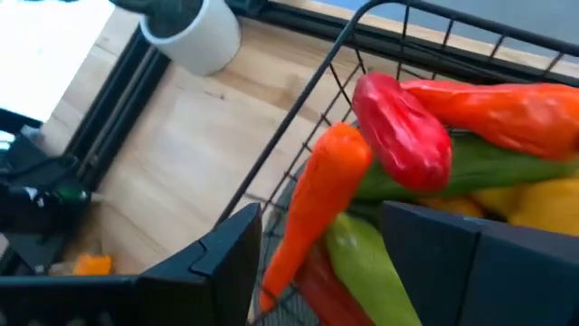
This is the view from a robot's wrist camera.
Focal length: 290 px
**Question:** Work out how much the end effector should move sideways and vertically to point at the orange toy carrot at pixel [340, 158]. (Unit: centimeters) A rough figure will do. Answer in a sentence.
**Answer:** Jog 1 cm right and 1 cm up.

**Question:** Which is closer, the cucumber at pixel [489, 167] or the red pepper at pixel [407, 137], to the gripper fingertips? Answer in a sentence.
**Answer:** It's the red pepper.

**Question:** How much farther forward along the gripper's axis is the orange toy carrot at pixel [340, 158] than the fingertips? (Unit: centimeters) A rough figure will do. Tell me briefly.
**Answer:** Looks like 4 cm.

